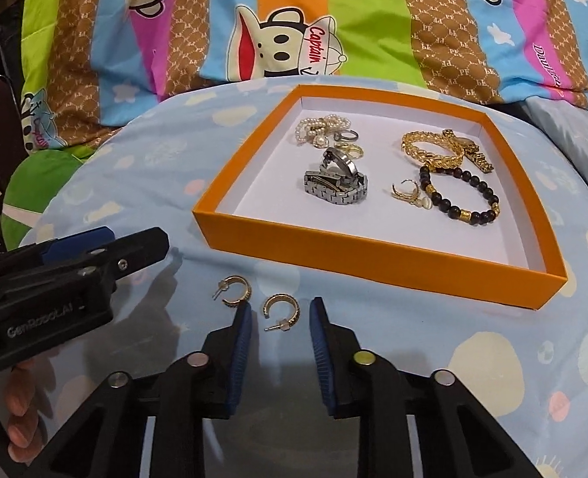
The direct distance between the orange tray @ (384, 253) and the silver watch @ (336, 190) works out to 0.07 m.
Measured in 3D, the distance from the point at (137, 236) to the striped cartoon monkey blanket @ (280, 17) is 0.47 m.
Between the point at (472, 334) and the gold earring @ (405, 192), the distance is 0.11 m.
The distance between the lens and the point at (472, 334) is 0.11 m.
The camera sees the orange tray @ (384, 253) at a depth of 0.11 m.
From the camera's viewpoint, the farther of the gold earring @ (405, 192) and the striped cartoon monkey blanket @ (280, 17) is the striped cartoon monkey blanket.
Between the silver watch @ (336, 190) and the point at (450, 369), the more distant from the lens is the silver watch @ (336, 190).
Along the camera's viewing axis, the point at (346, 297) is 0.13 m out.
